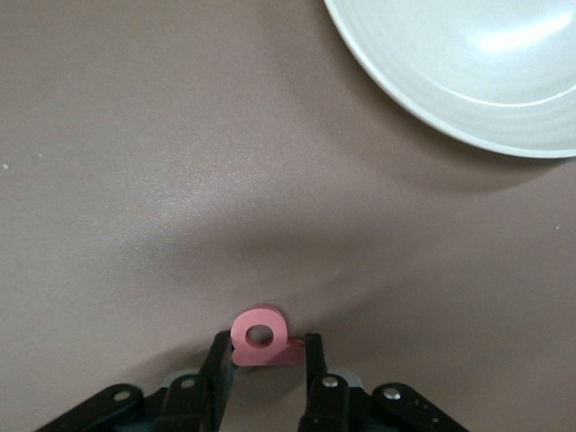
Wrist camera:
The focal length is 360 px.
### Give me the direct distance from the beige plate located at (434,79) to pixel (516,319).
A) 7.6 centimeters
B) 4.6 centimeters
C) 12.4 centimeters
C

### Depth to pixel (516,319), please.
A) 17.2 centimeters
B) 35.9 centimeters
A

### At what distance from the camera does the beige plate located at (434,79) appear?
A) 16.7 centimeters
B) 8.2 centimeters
A

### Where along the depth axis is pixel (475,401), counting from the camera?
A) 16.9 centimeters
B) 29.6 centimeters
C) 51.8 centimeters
A

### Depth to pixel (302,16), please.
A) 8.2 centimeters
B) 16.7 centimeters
B

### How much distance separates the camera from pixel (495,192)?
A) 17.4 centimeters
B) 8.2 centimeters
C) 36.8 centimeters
A

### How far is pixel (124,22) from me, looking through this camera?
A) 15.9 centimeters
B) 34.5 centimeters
A

